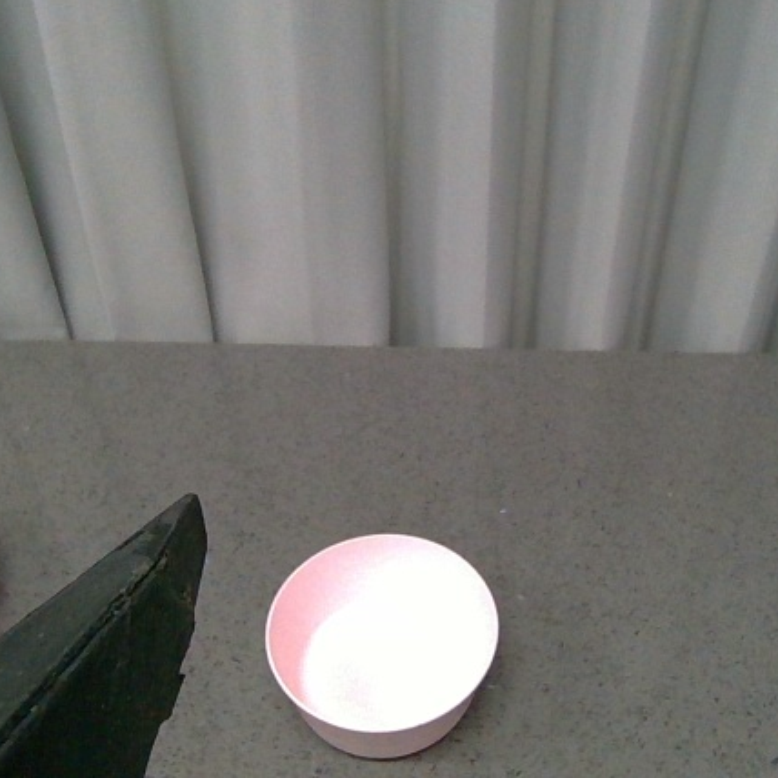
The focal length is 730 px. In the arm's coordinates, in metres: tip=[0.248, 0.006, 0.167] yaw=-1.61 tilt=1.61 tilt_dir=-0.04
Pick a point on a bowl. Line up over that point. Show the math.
Bowl: at (382, 642)
Going straight down, the gripper lands: below the picture
Offset right in the picture ≈ -0.040 m
Offset up in the picture ≈ 0.213 m
Picture right, in the arm's axes = (cos(yaw), sin(yaw)) = (cos(-1.61), sin(-1.61)) = (-0.039, -0.999)
Picture up, in the arm's axes = (-sin(yaw), cos(yaw)) = (0.999, -0.039)
Move = offset right × picture right + offset up × picture up = -0.040 × (-0.039, -0.999) + 0.213 × (0.999, -0.039) = (0.214, 0.032) m
New position = tip + move = (0.248, 0.006) + (0.214, 0.032) = (0.462, 0.038) m
Distance to move = √(0.214² + 0.032²) = 0.216 m
Lined up before the move (within 0.02 m)? 0.216 ≥ 0.02, so no
